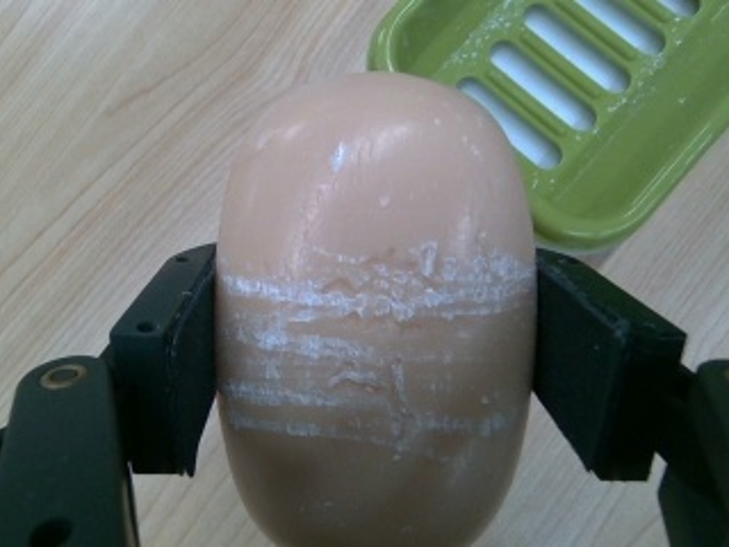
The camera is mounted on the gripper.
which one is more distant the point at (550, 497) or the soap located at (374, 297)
It's the point at (550, 497).

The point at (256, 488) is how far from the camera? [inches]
Looks like 3.0 inches.

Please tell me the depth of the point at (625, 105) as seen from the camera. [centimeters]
Approximately 16.6 centimeters.

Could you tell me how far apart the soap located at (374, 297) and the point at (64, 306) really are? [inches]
About 5.7 inches, straight-line.

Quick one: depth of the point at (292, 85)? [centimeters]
That's 17.8 centimeters.

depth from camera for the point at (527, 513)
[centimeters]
Depth: 16.5 centimeters.

